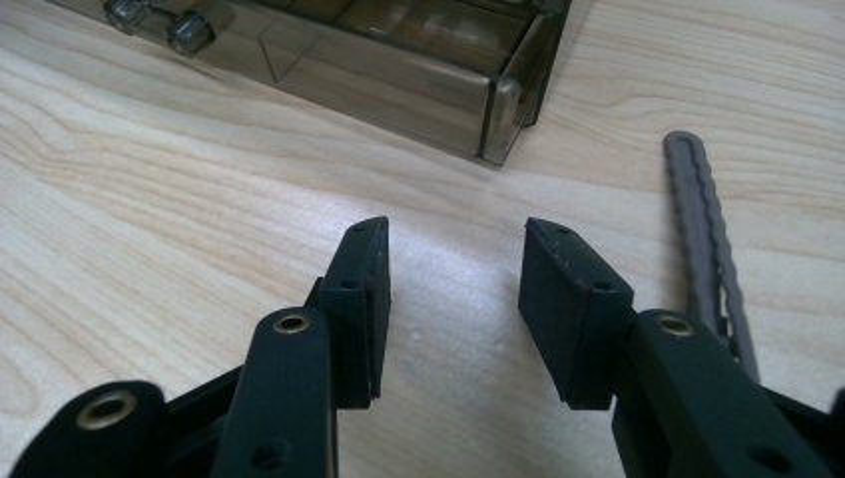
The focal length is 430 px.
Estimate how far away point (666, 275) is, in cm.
11.3
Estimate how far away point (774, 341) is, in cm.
10.4
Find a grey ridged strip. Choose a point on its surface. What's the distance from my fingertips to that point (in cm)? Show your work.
Where the fingertips would meet: at (456, 264), depth ~ 11.2 cm
Grey ridged strip: at (704, 228), depth ~ 11.2 cm
Ahead = object depth - fingertip depth = 11.2 - 11.2 = 0.0 cm
Right of the fingertips ~ 6.5 cm
Down from the fingertips ~ -0.9 cm
Distance = sqrt(ahead**2 + right**2 + down**2) = sqrt(0.0**2 + 6.5**2 + (-0.9)**2) = 6.6 cm
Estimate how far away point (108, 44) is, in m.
0.16
